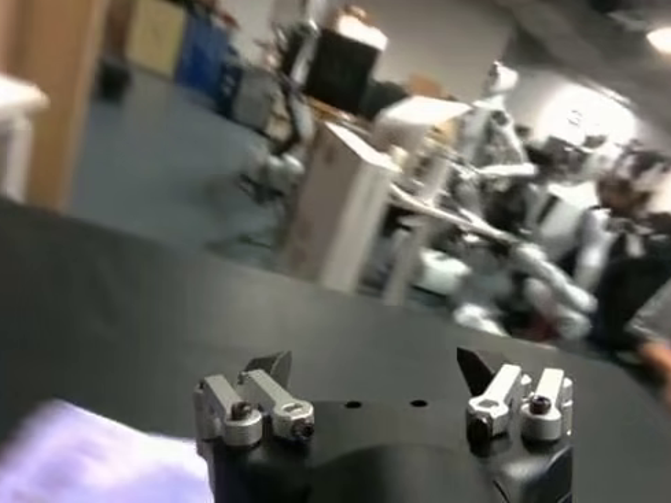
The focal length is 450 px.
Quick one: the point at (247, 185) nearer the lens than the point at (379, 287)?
nope
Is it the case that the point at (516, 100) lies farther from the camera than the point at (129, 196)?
yep
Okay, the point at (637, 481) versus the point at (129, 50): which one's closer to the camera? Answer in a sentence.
From the camera's viewpoint, the closer of the point at (637, 481) and the point at (129, 50) is the point at (637, 481).
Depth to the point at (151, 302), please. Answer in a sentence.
The point at (151, 302) sits 0.46 meters from the camera.
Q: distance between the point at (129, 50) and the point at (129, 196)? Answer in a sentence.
A string stretched from the point at (129, 50) to the point at (129, 196) would measure 5.48 meters.
